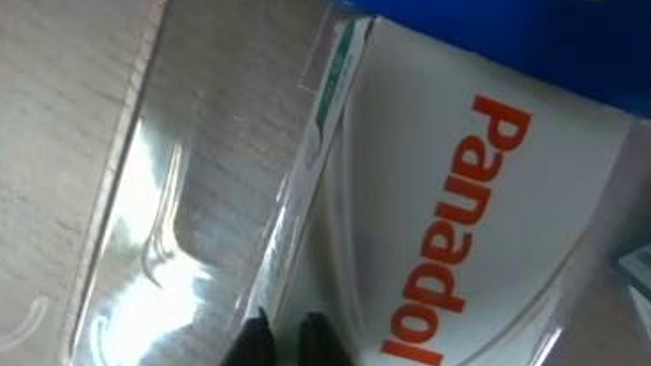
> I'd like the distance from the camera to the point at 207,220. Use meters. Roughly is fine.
Somewhere near 0.13 meters.
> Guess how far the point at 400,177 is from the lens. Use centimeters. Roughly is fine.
10 centimeters from the camera.
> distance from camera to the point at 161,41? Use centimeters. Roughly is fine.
The point at 161,41 sits about 12 centimeters away.
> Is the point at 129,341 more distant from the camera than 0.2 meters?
no
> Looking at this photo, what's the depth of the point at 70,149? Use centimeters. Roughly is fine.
It's roughly 13 centimeters from the lens.
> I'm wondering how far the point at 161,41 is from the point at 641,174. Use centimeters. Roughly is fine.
~11 centimeters
